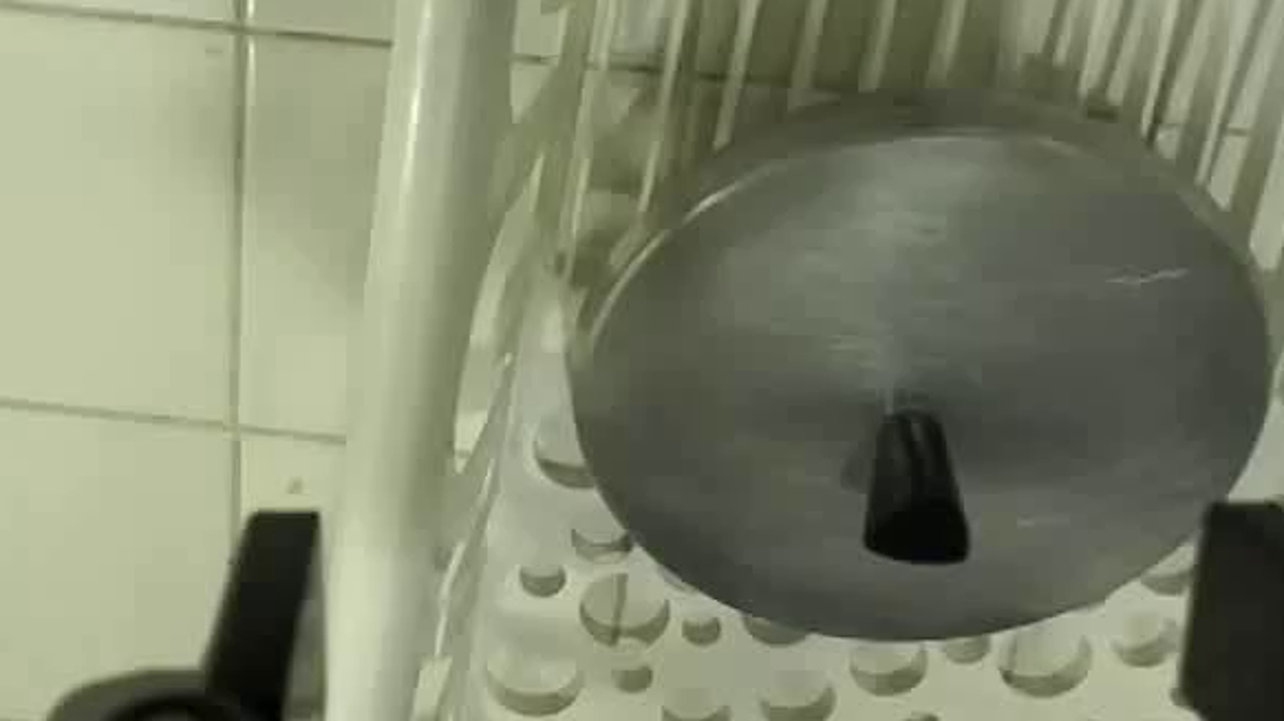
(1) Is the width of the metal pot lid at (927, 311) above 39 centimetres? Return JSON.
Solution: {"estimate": false}
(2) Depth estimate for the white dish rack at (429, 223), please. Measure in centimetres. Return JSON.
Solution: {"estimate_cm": 30.4}
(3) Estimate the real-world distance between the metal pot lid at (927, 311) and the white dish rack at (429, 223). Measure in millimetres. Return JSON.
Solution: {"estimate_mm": 123}
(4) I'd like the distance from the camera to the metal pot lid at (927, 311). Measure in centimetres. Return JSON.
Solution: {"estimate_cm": 35.9}
